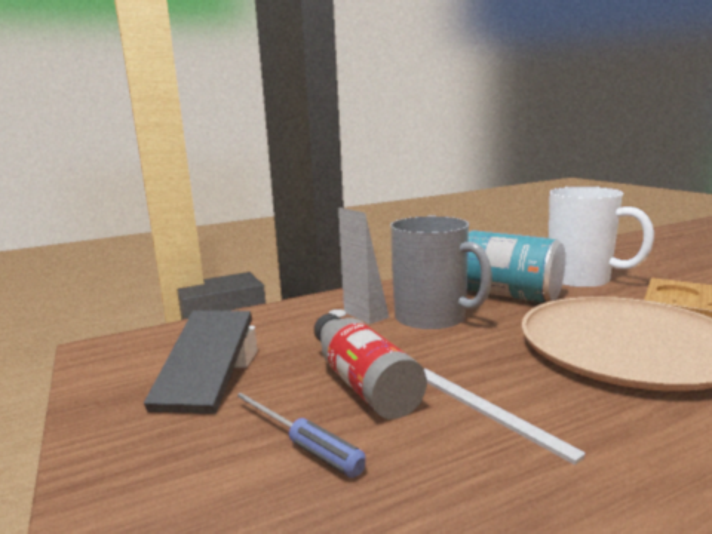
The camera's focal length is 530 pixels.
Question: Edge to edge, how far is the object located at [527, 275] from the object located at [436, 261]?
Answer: ~2.7 cm

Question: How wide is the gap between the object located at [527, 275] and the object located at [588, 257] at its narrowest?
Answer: ~3.2 cm

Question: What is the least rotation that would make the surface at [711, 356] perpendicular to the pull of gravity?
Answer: ~1 degree

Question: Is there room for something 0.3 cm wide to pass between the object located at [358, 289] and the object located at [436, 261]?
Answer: Yes

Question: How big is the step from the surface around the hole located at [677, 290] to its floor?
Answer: ~0.6 cm

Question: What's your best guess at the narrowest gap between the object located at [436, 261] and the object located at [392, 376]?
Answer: ~8.0 cm

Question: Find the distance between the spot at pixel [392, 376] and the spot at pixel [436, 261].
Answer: ~17.5 cm

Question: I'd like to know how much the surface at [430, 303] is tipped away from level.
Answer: ~88 degrees

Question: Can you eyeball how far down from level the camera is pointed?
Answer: ~17 degrees

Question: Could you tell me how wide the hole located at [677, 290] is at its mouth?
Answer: ~4.2 cm

